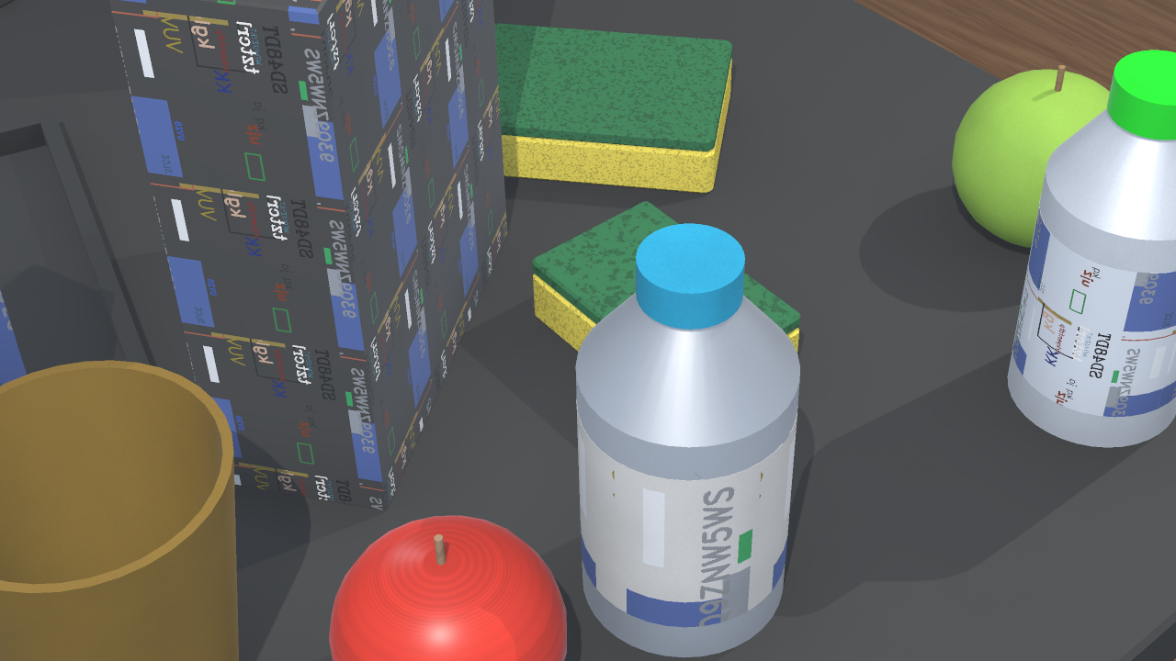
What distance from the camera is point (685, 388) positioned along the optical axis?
508 mm

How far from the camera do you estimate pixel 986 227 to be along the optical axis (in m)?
0.70

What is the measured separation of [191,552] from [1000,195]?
0.34 metres

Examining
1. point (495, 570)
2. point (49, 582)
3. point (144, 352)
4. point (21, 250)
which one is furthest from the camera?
point (21, 250)

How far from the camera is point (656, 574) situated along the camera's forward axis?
54.8 cm

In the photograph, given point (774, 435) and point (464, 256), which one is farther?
point (464, 256)

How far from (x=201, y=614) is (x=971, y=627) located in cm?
23.9

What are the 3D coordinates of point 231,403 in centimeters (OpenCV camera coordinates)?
(-11.6, 2.4, 60.2)

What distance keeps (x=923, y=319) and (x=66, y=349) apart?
0.32m

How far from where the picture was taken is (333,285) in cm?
55.4

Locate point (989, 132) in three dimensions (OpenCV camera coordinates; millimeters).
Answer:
(149, -73, 683)

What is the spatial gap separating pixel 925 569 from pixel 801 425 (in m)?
0.07

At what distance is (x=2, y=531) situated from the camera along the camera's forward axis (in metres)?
0.54

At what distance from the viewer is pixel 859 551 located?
0.60 meters

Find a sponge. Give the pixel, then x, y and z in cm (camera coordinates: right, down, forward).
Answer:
(612,106), at (1.0, -9.0, 74.3)

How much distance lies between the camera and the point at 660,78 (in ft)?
2.48

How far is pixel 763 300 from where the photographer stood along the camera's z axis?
2.143ft

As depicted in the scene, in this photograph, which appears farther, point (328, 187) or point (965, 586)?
point (965, 586)
